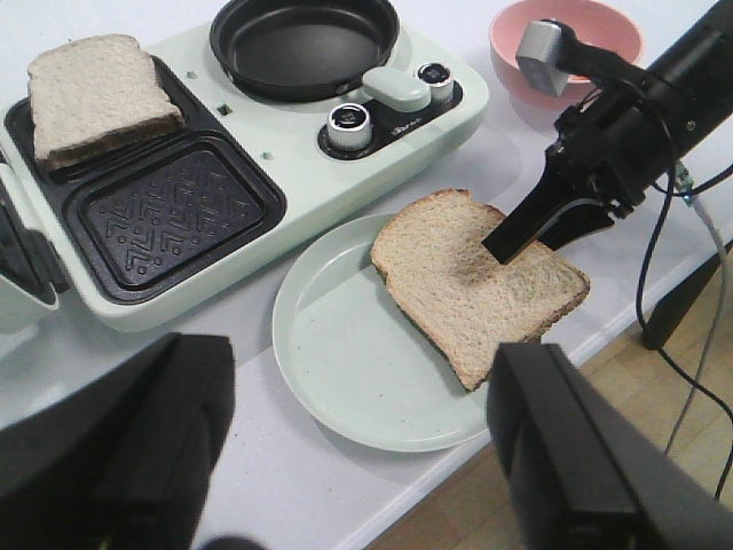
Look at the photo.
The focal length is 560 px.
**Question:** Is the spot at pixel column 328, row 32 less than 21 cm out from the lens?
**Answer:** nope

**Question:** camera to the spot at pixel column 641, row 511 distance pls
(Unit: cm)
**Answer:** 6.9

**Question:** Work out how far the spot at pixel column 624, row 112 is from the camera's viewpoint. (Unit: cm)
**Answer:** 33.3

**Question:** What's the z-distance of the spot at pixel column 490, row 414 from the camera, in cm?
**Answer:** 11.2

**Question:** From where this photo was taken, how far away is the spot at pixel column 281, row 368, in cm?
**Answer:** 37.0

